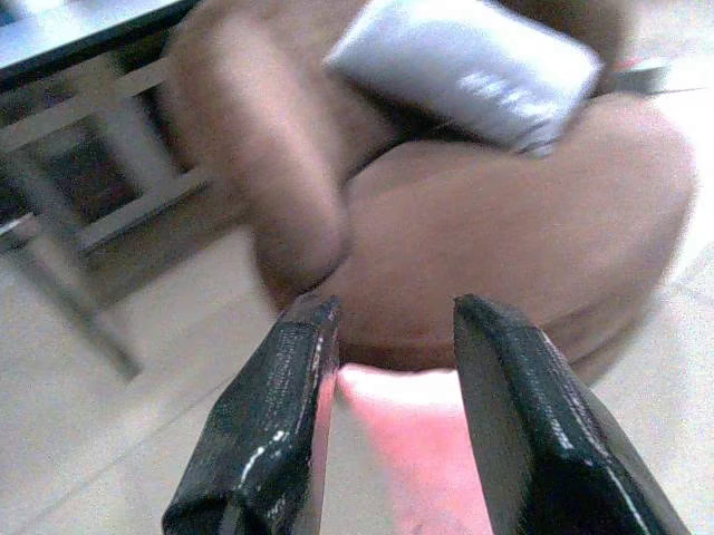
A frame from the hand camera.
* **farthest of pixel (561,291) and pixel (318,382):** pixel (561,291)
* **pixel (664,414) camera range:** 74 cm
* **pixel (453,26) depth estimate:** 72 cm
* **closest to lens, pixel (305,348) or the sofa seen at (502,235):** pixel (305,348)
* **Distance (pixel (318,382), the sofa seen at (502,235)):** 57 cm
* **distance pixel (453,26) to pixel (522,31):** 12 cm
